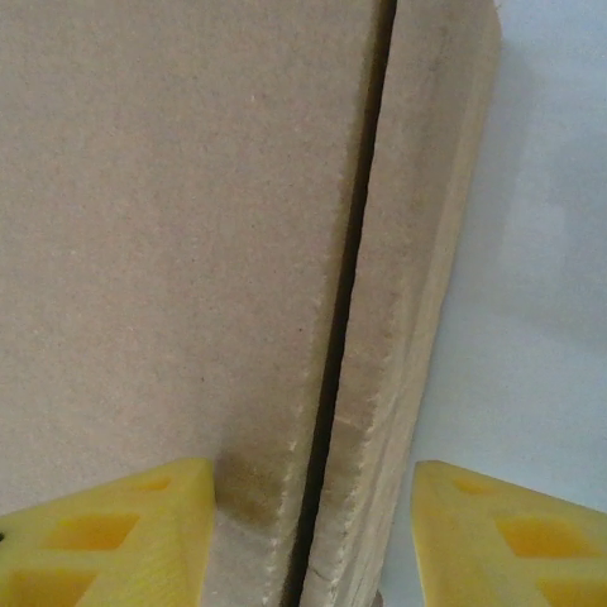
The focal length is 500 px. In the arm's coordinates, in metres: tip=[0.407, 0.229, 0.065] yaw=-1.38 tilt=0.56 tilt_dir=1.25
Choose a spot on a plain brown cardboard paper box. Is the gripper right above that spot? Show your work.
Plain brown cardboard paper box: at (129, 173)
Where the gripper would land: (313, 481)
Error right in the picture ≈ -0.039 m
Error up in the picture ≈ 0.057 m
Picture right, in the arm's axes = (cos(yaw), sin(yaw)) = (cos(-1.38), sin(-1.38)) = (0.190, -0.982)
Picture up, in the arm's axes = (-sin(yaw), cos(yaw)) = (0.982, 0.190)
Move = error right × picture right + error up × picture up = -0.039 × (0.190, -0.982) + 0.057 × (0.982, 0.190) = (0.049, 0.049) m
Target = tip + move = (0.407, 0.229) + (0.049, 0.049) = (0.456, 0.278) m
Length of the move = √(0.049² + 0.049²) = 0.069 m
Lined up (within 0.02 m)? 0.069 ≥ 0.02, so no
